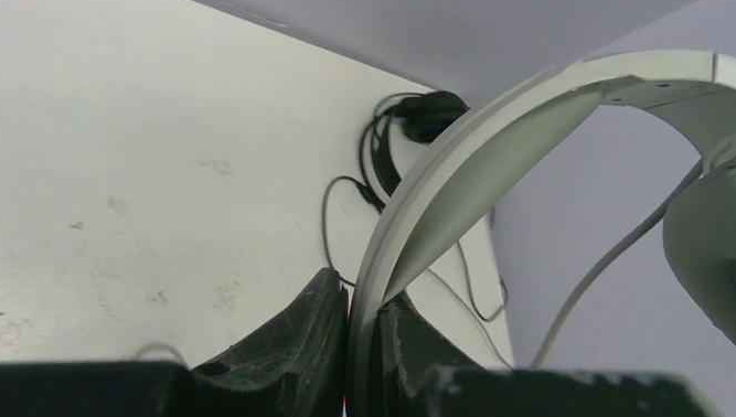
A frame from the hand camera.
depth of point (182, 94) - 20.8 in
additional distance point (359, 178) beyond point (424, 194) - 22.1 in
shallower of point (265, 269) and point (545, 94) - point (545, 94)
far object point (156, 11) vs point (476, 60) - point (476, 60)
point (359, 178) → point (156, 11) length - 12.4 in
